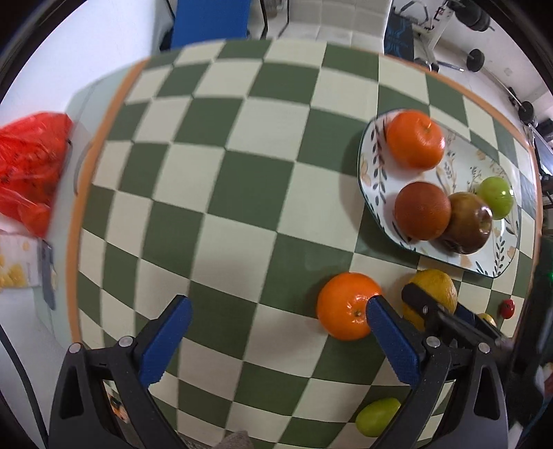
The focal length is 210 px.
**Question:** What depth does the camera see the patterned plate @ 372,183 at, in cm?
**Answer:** Roughly 18.7 centimeters

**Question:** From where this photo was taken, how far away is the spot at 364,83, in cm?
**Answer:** Roughly 20.8 centimeters

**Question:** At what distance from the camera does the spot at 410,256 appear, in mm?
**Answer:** Roughly 197 millimeters

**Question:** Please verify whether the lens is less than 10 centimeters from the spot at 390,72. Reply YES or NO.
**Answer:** NO

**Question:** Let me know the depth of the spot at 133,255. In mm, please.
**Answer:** Roughly 229 millimeters

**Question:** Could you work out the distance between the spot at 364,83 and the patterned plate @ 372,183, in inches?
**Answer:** Roughly 6.0 inches

